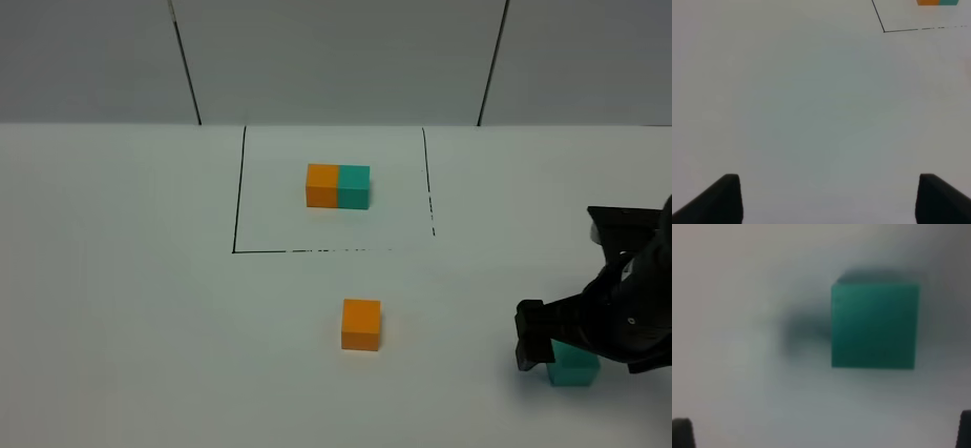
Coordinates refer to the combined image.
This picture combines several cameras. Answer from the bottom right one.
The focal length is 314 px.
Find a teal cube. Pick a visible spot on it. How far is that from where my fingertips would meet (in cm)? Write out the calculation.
Where the fingertips would meet: pixel (823, 432), depth ≈ 12.0 cm
Teal cube: pixel (874, 325), depth ≈ 15.2 cm
Forward = object depth − fingertip depth = 15.2 − 12.0 = 3.2 cm
Right of the fingertips ≈ 2.6 cm
Down from the fingertips ≈ -4.3 cm
Straight-line distance = √(forward² + right² + down²) = √(3.2² + 2.6² + (-4.3)²) = 6.0 cm
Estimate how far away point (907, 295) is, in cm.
14.7
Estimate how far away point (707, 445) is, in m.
0.210
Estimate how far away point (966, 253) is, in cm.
16.1
